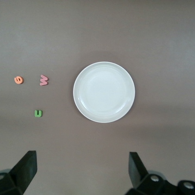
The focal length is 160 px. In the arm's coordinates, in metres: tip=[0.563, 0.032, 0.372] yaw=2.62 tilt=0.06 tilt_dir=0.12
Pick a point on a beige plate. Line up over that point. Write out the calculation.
Beige plate: pixel (104, 92)
Going straight down, the gripper lands at: (95, 99)
Gap right in the picture ≈ 0.030 m
Gap up in the picture ≈ 0.024 m
Picture right, in the arm's axes = (cos(yaw), sin(yaw)) = (cos(2.62), sin(2.62)) = (-0.867, 0.498)
Picture up, in the arm's axes = (-sin(yaw), cos(yaw)) = (-0.498, -0.867)
Move = gap right × picture right + gap up × picture up = 0.030 × (-0.867, 0.498) + 0.024 × (-0.498, -0.867) = (-0.038, -0.006) m
Goal = tip + move = (0.563, 0.032) + (-0.038, -0.006) = (0.525, 0.026) m
Length of the move = √((-0.038)² + (-0.006)²) = 0.038 m
Lined up already (within 0.02 m)? 0.038 ≥ 0.02, so no
